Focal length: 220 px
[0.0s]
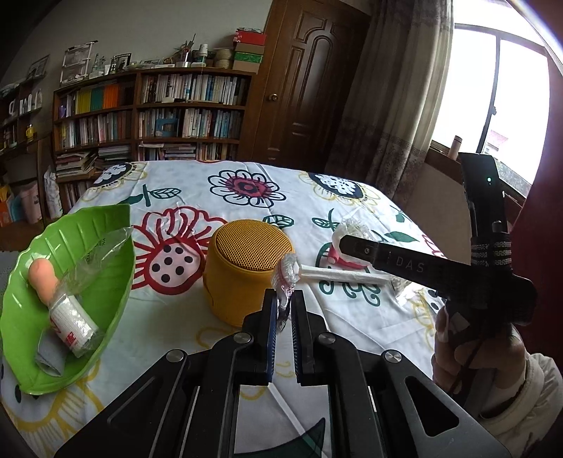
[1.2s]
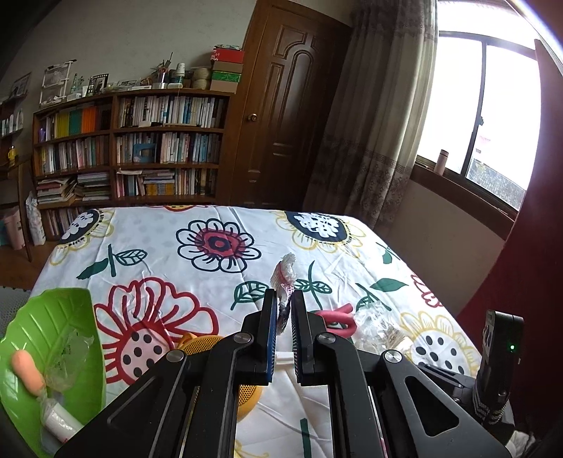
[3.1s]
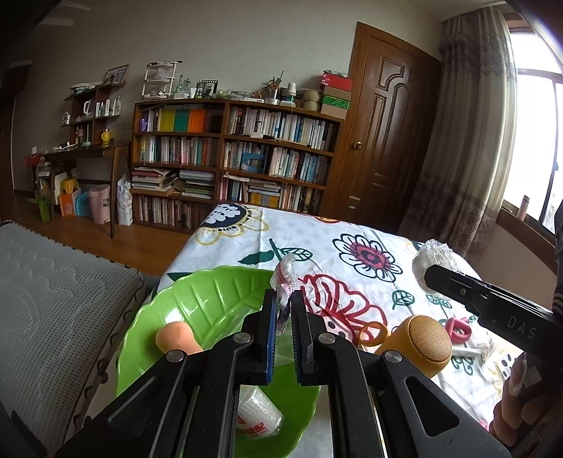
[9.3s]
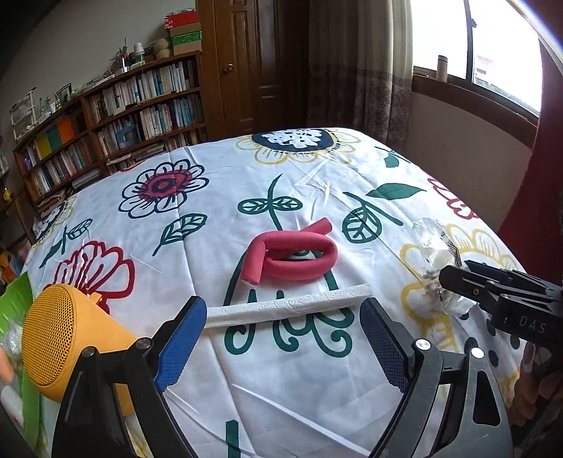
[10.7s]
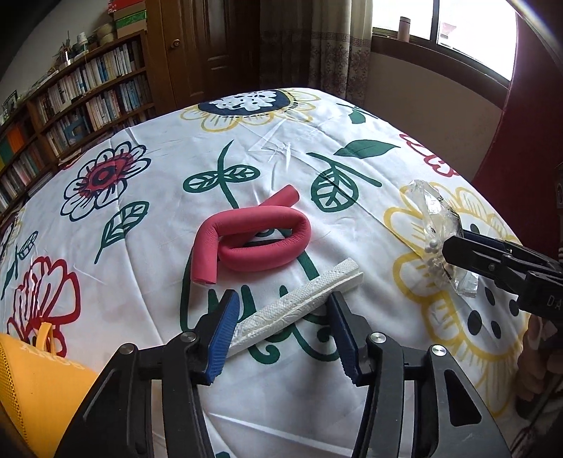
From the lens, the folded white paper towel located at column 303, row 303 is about 112 millimeters away.
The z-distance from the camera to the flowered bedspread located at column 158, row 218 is 155 millimeters.
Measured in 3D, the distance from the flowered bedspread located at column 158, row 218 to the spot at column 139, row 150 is 148 millimeters.
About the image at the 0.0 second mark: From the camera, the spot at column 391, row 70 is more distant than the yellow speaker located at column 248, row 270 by 908 millimeters.
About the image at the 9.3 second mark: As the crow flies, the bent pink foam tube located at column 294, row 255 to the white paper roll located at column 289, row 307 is 56 millimeters.
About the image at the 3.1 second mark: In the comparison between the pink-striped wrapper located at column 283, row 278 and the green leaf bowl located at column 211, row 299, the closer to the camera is the pink-striped wrapper.
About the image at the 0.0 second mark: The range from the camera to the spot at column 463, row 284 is 86 millimeters.
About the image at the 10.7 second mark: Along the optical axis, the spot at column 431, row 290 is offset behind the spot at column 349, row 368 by 57 millimeters.
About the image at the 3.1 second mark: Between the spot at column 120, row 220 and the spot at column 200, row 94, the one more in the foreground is the spot at column 200, row 94.
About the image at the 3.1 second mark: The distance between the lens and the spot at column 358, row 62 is 1204 millimeters.
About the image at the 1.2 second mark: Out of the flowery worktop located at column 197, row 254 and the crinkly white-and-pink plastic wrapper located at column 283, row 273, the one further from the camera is the flowery worktop.
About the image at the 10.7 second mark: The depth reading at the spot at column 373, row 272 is 135 millimeters.
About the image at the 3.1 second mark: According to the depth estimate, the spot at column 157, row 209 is 1618 millimeters from the camera.
